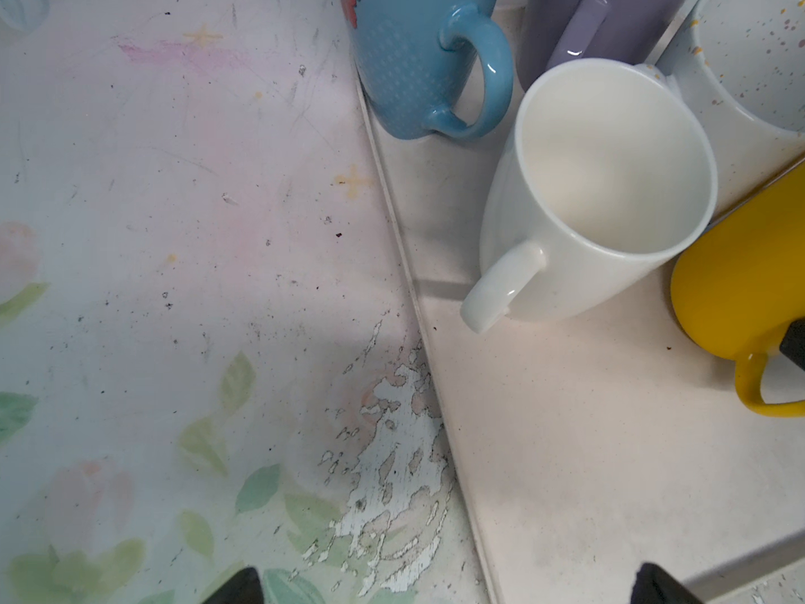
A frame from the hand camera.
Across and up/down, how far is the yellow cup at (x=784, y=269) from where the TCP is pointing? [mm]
154 mm right / 43 mm up
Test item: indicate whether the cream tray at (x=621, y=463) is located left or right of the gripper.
right
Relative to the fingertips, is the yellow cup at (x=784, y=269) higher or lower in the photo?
higher
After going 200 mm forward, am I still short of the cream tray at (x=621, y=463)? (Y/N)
N
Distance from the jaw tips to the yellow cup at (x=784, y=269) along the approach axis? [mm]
approx. 108 mm
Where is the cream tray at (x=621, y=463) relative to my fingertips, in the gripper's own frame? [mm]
102 mm right / 65 mm down / 109 mm forward
